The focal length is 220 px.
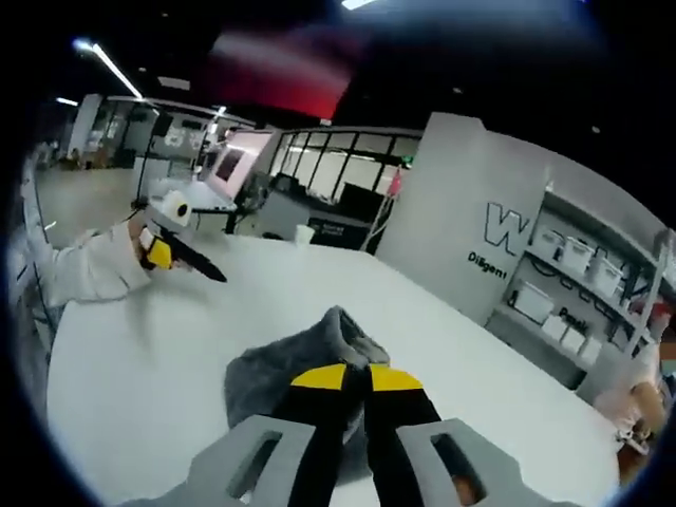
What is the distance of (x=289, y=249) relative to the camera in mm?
806

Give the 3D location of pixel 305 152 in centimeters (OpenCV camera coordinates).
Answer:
(-122.8, -299.1, 544.5)

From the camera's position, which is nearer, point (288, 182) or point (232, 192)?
point (232, 192)

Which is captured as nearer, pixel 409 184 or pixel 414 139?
pixel 409 184

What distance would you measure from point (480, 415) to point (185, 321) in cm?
57.0

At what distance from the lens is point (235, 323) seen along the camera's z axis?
0.343 meters

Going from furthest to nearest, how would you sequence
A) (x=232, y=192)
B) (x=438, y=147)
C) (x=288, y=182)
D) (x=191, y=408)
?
(x=288, y=182) > (x=438, y=147) > (x=232, y=192) > (x=191, y=408)

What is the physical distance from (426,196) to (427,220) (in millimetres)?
311

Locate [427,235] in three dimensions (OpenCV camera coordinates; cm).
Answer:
(96.0, -35.0, 268.7)

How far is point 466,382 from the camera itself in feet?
1.345

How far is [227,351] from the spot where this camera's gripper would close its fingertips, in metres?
0.263

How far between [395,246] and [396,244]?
32 mm

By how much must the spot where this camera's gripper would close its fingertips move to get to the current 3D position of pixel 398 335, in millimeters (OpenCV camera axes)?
(107, 125, 397)

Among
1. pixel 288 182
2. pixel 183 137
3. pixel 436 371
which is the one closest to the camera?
pixel 436 371

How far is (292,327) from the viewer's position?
405 millimetres

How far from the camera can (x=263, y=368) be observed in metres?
0.226

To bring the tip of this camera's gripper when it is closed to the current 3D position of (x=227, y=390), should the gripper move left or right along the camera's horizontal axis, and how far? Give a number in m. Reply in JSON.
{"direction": "left", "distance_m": 0.165}

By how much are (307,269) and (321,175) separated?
15.600ft

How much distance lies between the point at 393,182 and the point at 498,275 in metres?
1.702

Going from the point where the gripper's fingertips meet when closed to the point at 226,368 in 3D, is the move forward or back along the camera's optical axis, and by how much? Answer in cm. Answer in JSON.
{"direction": "forward", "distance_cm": 12.0}

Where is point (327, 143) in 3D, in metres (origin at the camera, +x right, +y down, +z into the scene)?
(-0.565, -2.930, 4.884)

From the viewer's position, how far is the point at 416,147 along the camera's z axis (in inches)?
131.68

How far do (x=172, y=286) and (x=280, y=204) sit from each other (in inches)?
97.22

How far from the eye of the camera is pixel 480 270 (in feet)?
7.378

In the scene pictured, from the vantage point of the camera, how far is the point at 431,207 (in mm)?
2646

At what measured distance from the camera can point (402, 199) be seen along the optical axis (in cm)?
289.2

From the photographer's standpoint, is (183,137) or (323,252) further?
(183,137)
